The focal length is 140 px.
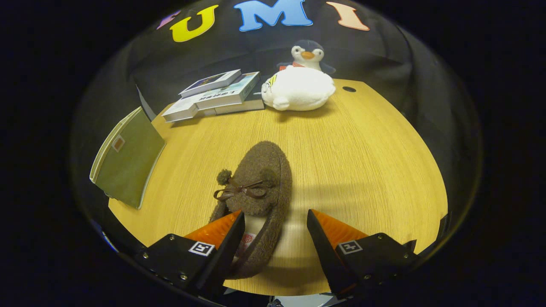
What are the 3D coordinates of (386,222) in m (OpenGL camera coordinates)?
(0.181, -0.121, -0.153)

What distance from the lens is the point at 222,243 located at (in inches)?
3.08

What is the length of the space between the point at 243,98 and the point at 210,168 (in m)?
0.23

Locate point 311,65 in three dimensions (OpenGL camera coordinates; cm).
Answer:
(10.1, 31.8, -31.7)

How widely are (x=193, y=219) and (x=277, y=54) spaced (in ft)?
2.58

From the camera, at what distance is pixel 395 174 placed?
198mm

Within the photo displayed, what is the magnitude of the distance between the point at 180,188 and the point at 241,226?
0.705 feet

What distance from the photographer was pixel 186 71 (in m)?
0.52

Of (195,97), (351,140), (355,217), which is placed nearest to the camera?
(355,217)

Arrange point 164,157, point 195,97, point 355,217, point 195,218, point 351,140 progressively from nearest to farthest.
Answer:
1. point 355,217
2. point 195,218
3. point 351,140
4. point 164,157
5. point 195,97

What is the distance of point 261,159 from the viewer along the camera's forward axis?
0.20 metres

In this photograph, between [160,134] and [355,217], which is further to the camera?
[160,134]

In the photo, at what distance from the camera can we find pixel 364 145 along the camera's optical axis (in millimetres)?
249

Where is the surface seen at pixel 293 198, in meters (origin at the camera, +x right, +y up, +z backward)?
(0.026, -0.071, -0.211)

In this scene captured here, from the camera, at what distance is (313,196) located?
20.7cm

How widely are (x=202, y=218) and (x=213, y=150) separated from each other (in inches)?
6.83

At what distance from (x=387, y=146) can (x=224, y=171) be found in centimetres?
32.5

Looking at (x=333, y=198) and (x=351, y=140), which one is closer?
(x=333, y=198)

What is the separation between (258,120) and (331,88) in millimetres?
202

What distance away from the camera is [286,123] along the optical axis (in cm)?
31.9

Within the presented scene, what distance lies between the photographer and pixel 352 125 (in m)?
0.29

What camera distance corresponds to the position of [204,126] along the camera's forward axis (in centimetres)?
36.7
